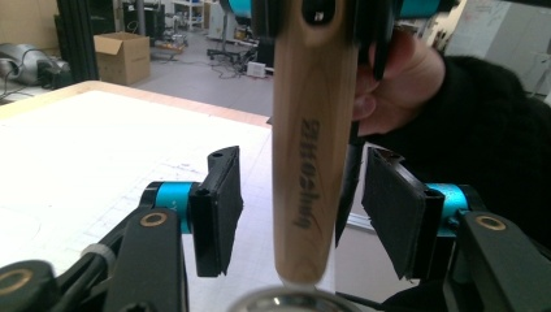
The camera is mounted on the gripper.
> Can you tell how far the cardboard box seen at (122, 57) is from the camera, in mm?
2281 mm
